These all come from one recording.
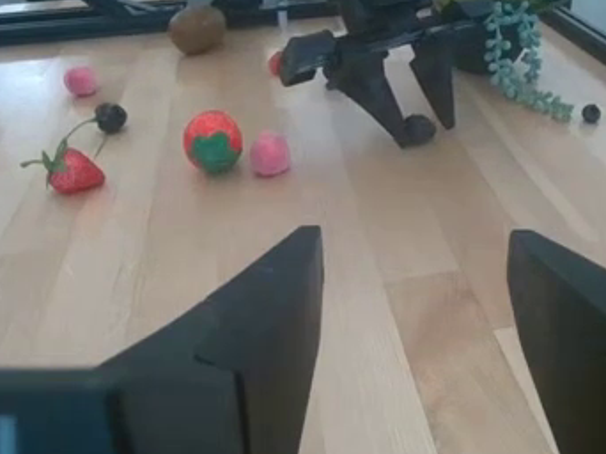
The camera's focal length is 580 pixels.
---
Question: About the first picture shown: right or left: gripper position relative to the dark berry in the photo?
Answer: right

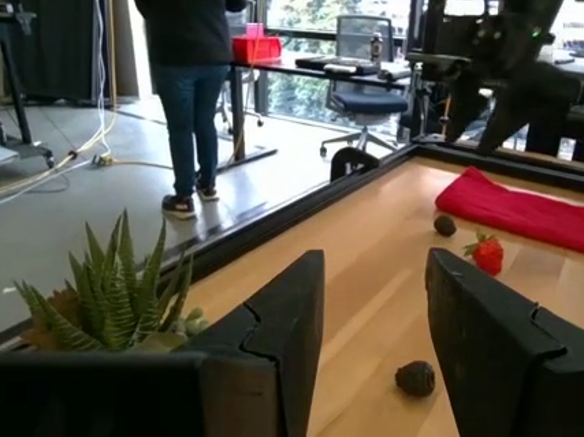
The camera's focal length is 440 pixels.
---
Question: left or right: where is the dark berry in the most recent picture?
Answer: right

